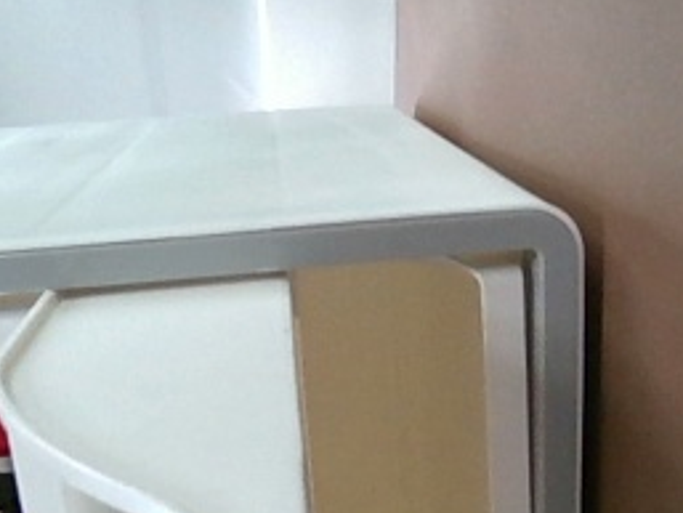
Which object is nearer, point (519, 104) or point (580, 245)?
point (580, 245)

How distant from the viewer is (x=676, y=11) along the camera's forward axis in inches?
8.52

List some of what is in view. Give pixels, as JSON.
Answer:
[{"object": "cabinet", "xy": [237, 195]}]

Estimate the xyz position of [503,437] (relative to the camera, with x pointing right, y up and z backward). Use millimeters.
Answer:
(47, -52, -294)

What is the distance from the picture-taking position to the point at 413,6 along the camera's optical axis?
606 millimetres

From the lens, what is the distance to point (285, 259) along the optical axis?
27.1 centimetres

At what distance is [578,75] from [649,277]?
75 mm

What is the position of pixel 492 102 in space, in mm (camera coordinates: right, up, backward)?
(61, 61, -410)

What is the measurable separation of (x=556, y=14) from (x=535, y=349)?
0.337 feet

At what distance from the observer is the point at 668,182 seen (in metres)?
0.227

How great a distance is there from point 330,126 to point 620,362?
0.264 m

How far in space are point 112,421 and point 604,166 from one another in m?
0.142

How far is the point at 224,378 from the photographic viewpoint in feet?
0.774

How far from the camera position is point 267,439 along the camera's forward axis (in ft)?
0.703

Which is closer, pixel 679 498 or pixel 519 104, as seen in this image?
pixel 679 498

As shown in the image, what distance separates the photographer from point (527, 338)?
289 mm

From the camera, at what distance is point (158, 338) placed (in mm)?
251
